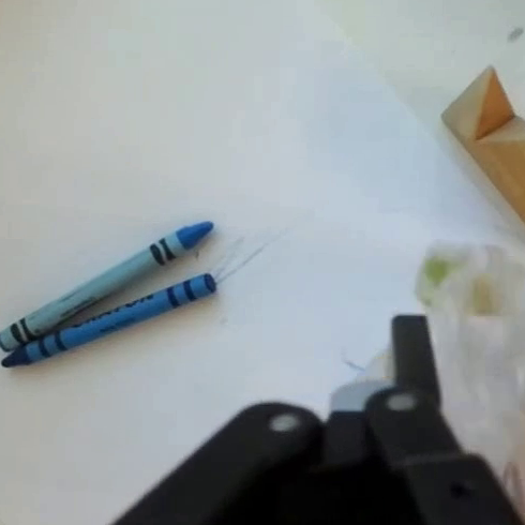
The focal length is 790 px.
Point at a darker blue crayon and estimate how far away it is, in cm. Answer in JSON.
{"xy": [123, 320], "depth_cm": 28.6}
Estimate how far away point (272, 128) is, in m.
0.284
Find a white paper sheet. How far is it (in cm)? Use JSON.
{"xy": [91, 89], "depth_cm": 29.0}
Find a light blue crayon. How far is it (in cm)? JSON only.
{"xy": [91, 290], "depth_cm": 28.5}
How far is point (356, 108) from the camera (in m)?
0.281
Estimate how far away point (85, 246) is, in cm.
29.2
